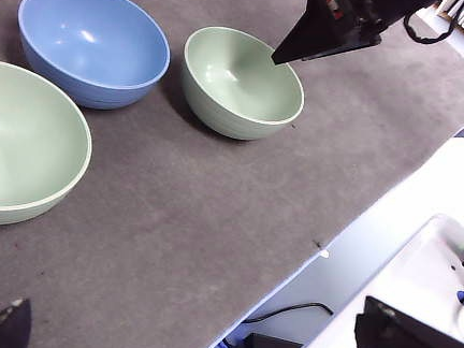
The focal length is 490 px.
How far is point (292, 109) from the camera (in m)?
0.521
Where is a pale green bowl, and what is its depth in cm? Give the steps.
Location: (243, 95)
Edges: (190, 37), (280, 128)
Apparent size = √((280 - 190)² + (128 - 37)²) = 128 px
True size ≈ 13.8 cm
Depth = focal length · true size / apparent size = 490 · 13.8 / 128 = 52.8 cm
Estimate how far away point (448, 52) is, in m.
0.885
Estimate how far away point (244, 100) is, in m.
0.564
